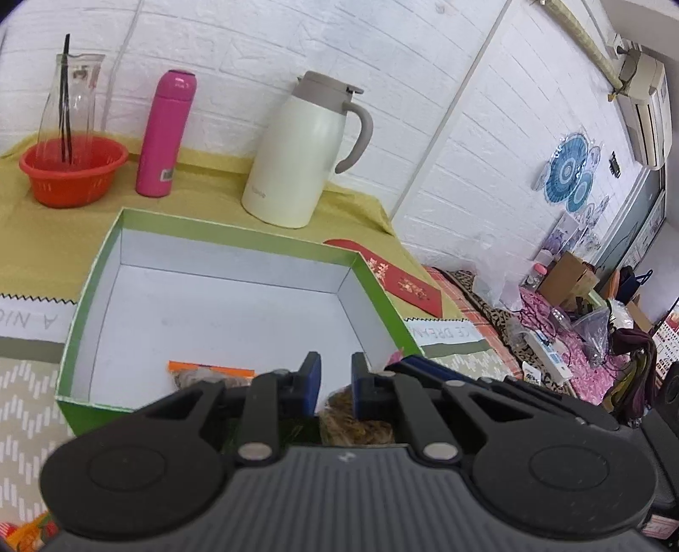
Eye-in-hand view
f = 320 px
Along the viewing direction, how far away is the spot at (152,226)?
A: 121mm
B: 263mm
B
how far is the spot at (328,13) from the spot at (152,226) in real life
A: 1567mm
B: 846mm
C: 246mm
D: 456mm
D
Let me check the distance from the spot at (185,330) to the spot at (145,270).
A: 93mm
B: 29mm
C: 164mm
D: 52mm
A
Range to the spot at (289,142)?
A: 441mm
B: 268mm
A
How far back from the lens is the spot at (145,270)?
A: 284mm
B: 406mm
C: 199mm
A
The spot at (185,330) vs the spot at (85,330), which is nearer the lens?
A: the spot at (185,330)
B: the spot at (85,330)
B
